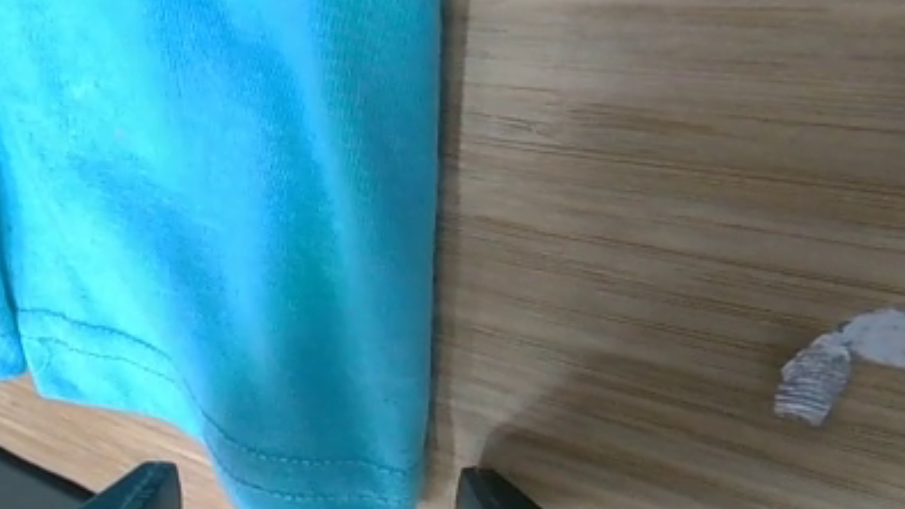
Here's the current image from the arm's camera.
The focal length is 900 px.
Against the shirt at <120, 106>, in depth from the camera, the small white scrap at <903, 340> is closer.
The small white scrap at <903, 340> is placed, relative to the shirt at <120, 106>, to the right in this shot.
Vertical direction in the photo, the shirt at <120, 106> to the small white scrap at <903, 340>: down.
